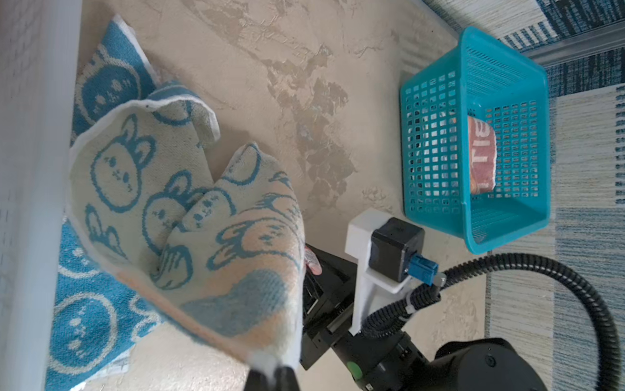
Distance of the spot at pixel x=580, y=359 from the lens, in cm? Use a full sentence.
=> The depth of the spot at pixel x=580, y=359 is 65.6 centimetres.
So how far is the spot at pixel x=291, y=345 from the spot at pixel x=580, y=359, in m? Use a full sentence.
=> The straight-line distance between the spot at pixel x=291, y=345 and the spot at pixel x=580, y=359 is 0.789 metres.
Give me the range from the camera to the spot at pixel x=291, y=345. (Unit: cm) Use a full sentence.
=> From the viewpoint of this photo, the spot at pixel x=291, y=345 is 9.6 centimetres away.
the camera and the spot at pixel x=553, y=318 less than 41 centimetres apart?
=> No
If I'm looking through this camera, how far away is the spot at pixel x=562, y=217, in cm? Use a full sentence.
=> The camera is separated from the spot at pixel x=562, y=217 by 70.3 centimetres.
